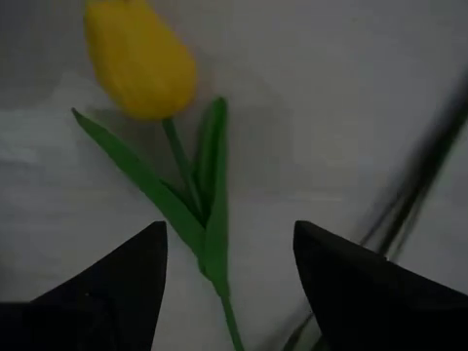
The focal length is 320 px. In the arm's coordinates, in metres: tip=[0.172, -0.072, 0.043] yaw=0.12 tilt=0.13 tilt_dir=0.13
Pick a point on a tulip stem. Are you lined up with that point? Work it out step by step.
Tulip stem: at (185, 170)
Spot straight below the gripper: (212, 184)
Offset right in the image ≈ -0.013 m
Offset up in the image ≈ 0.007 m
Image right, in the arm's axes = (cos(yaw), sin(yaw)) = (cos(0.12), sin(0.12)) = (0.993, 0.120)
Image up, in the arm's axes = (-sin(yaw), cos(yaw)) = (-0.120, 0.993)
Move = offset right · image right + offset up · image up = -0.013 · (0.993, 0.120) + 0.007 · (-0.120, 0.993) = (-0.014, 0.005) m
Target = tip + move = (0.172, -0.072) + (-0.014, 0.005) = (0.158, -0.067) m
Length of the move = √((-0.014)² + 0.005²) = 0.015 m
Lined up (within 0.02 m)? 0.015 < 0.02, so yes
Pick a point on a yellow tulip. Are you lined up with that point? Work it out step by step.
Yellow tulip: at (141, 59)
Spot straight below the gripper: (212, 184)
Offset right in the image ≈ -0.028 m
Offset up in the image ≈ 0.057 m
Image right, in the arm's axes = (cos(yaw), sin(yaw)) = (cos(0.12), sin(0.12)) = (0.993, 0.120)
Image up, in the arm's axes = (-sin(yaw), cos(yaw)) = (-0.120, 0.993)
Move = offset right · image right + offset up · image up = -0.028 · (0.993, 0.120) + 0.057 · (-0.120, 0.993) = (-0.035, 0.053) m
Target = tip + move = (0.172, -0.072) + (-0.035, 0.053) = (0.137, -0.019) m
Length of the move = √((-0.035)² + 0.053²) = 0.064 m
Lined up (within 0.02 m)? 0.064 ≥ 0.02, so no
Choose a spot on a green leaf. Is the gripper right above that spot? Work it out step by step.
Green leaf: at (170, 205)
Spot straight below the gripper: (212, 184)
Offset right in the image ≈ -0.022 m
Offset up in the image ≈ -0.012 m
Image right, in the arm's axes = (cos(yaw), sin(yaw)) = (cos(0.12), sin(0.12)) = (0.993, 0.120)
Image up, in the arm's axes = (-sin(yaw), cos(yaw)) = (-0.120, 0.993)
Move = offset right · image right + offset up · image up = -0.022 · (0.993, 0.120) + (-0.012) · (-0.120, 0.993) = (-0.020, -0.015) m
Target = tip + move = (0.172, -0.072) + (-0.020, -0.015) = (0.152, -0.087) m
Length of the move = √((-0.020)² + (-0.015)²) = 0.025 m
Lined up (within 0.02 m)? 0.025 ≥ 0.02, so no
